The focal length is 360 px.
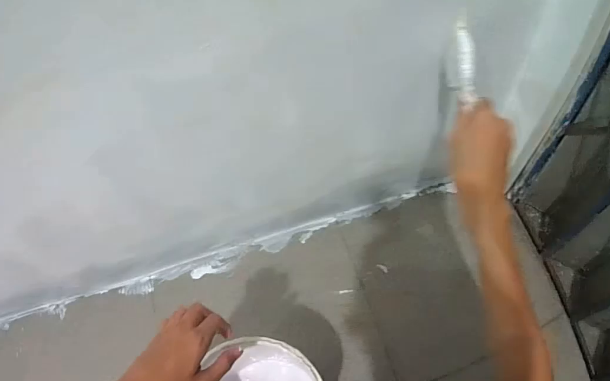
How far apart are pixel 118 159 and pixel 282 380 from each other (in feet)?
1.435

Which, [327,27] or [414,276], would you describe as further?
[414,276]

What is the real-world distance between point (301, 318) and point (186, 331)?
1.151 ft

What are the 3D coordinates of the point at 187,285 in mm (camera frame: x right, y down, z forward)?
(-233, 185, 673)

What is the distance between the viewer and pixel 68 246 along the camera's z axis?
0.539 metres

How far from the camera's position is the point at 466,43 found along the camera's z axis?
0.375 m

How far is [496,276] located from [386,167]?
0.377 m

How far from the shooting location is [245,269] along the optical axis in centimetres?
68.5

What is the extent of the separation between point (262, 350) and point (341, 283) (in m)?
0.193

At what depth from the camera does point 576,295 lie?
0.609 meters

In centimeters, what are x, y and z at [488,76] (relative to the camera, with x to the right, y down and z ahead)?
(31.2, -20.6, 54.8)

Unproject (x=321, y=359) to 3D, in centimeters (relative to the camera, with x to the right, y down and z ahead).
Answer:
(3.1, 29.0, 57.8)

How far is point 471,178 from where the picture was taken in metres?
0.318

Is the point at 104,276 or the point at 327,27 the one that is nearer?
the point at 327,27

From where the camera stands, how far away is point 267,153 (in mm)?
543

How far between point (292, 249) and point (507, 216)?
0.462 m

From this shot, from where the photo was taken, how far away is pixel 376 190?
72.9cm

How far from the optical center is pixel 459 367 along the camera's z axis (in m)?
0.542

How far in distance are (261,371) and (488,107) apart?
1.700 feet

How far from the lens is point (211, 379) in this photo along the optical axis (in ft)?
0.979
